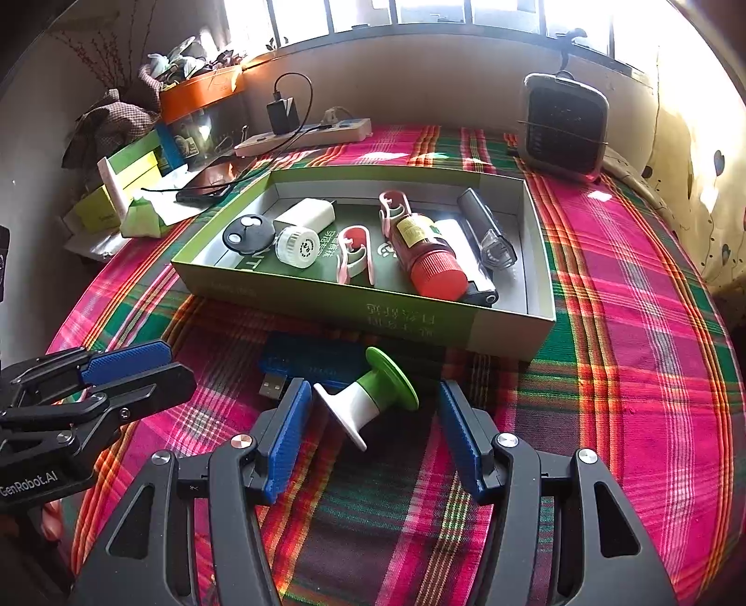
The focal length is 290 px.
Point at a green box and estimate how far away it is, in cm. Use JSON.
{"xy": [420, 321], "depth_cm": 13.2}
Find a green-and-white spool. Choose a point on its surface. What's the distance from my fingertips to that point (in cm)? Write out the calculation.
Where the fingertips would meet: pixel (373, 391), depth ≈ 12.9 cm
Green-and-white spool: pixel (369, 395), depth ≈ 10.8 cm
Ahead = object depth - fingertip depth = 10.8 - 12.9 = -2.1 cm
Right of the fingertips ≈ -0.2 cm
Down from the fingertips ≈ -0.4 cm
Distance = √(ahead² + right² + down²) = √((-2.1)² + (-0.2)² + (-0.4)²) = 2.1 cm
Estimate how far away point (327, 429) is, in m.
0.124
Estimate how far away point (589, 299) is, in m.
0.150
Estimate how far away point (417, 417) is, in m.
0.123
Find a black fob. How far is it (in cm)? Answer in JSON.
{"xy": [247, 232], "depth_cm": 20.7}
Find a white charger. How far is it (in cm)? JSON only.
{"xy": [307, 214], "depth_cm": 20.7}
